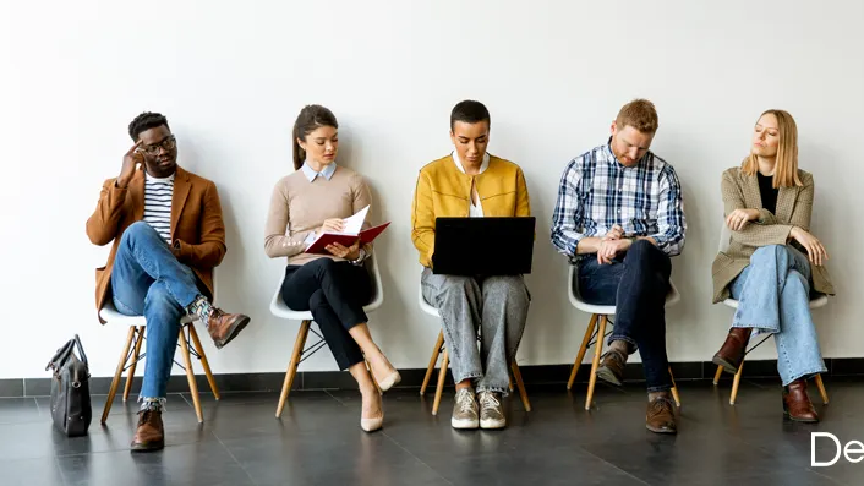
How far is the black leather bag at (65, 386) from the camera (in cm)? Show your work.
Endpoints: (68, 340), (78, 436)
Physical span ≈ 35.1 cm
Span in pixels = √((78 - 68)² + (436 - 340)²) = 97 px
Focal length ≈ 1040 px
Distance from the camera = focal length × physical span / span in pixels = 1040 × 35.1 / 97 = 376.3 cm
